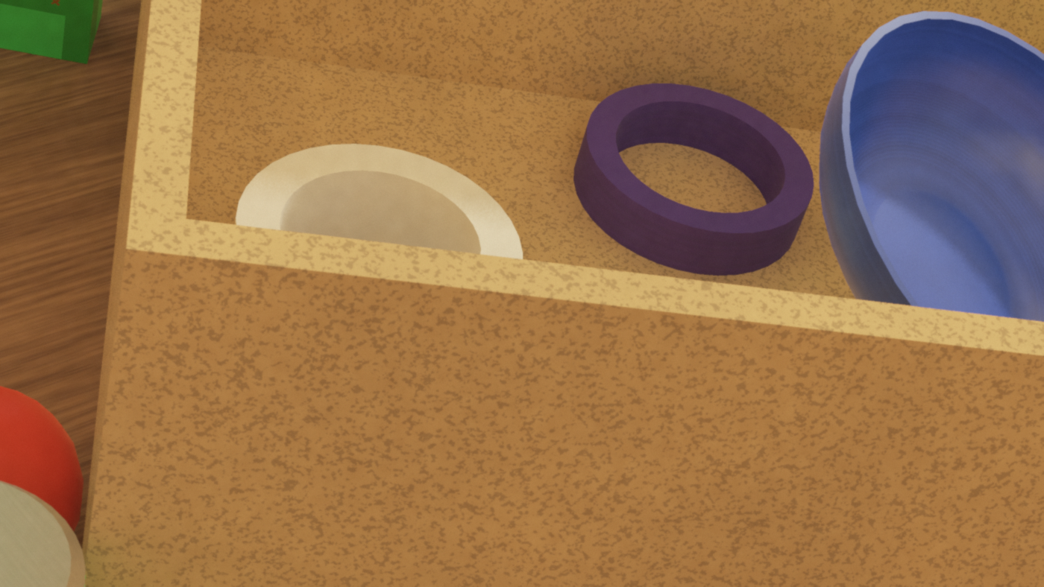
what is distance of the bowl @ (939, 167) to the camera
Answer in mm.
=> Approx. 744 millimeters
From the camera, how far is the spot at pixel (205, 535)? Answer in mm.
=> Approx. 555 millimeters
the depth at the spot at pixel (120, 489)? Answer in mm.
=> Approx. 541 millimeters
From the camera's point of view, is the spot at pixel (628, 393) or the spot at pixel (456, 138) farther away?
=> The spot at pixel (456, 138)
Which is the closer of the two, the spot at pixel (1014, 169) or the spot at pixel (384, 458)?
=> The spot at pixel (384, 458)
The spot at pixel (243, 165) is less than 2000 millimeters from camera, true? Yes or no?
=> Yes
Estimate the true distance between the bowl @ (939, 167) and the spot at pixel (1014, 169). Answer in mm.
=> Approx. 31 millimeters
